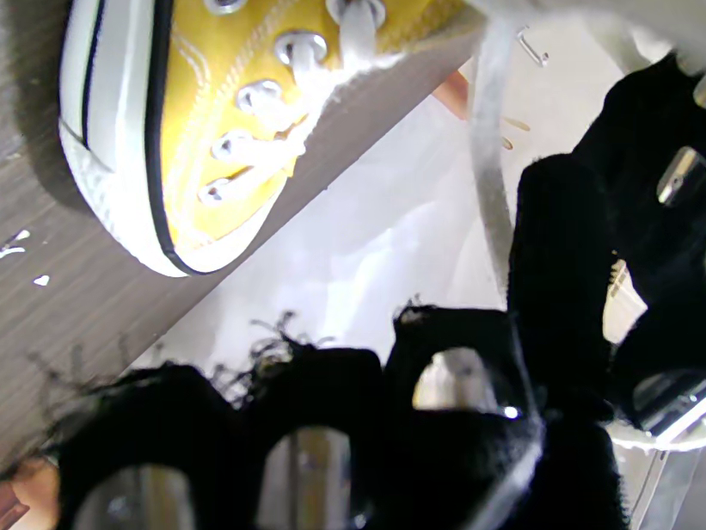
<question>quick q: the point at x=170, y=258 under 34 centimetres from the cam? Write 1 for yes and 0 for no.</question>
<answer>1</answer>
<question>the depth at the point at x=319, y=312? (Unit: cm) A rough figure will do. Write numbers in words.</question>
<answer>fifty-one centimetres</answer>
<question>How far is the point at x=216, y=218 from me, looking through this camera? (Unit: cm) A rough figure will do. Write numbers in words.</question>
<answer>fourteen centimetres</answer>
<question>Less than 40 centimetres between the lens and the point at x=559, y=108? Write 1 for yes and 0 for no.</question>
<answer>0</answer>
<question>Next, the distance between the point at x=216, y=218 and the point at x=559, y=108. (Unit: cm) A rough figure will do. Write numbers in words.</question>
<answer>sixty-two centimetres</answer>
<question>Distance of the point at x=561, y=133 from the lens? (Unit: cm) A rough figure will do. Write numbers in words.</question>
<answer>sixty-two centimetres</answer>
<question>Tell which is farther away: the point at x=577, y=103 or the point at x=112, y=182.</question>
<answer>the point at x=577, y=103</answer>
<question>Work out how far the point at x=561, y=133 is from the point at x=112, y=182. (Unit: cm) A rough figure will do. Write numbers in words.</question>
<answer>sixty-three centimetres</answer>
